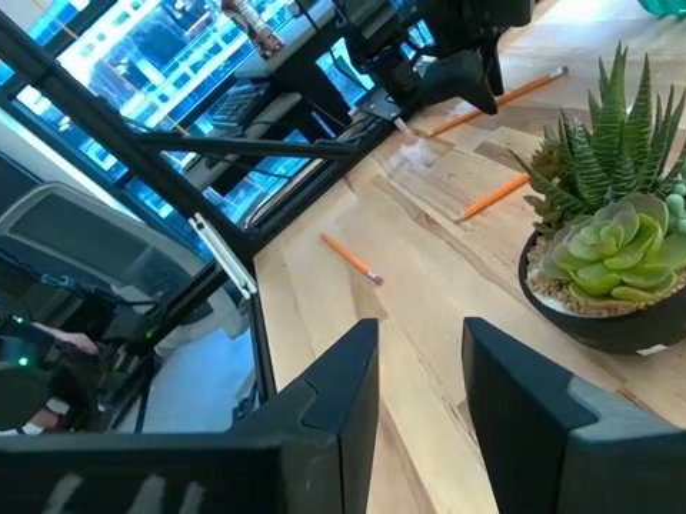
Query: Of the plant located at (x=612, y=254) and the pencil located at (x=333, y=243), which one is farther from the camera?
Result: The pencil.
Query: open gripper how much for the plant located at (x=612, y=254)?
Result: 5.8 centimetres.
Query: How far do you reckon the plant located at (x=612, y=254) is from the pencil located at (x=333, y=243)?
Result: 39.7 centimetres.
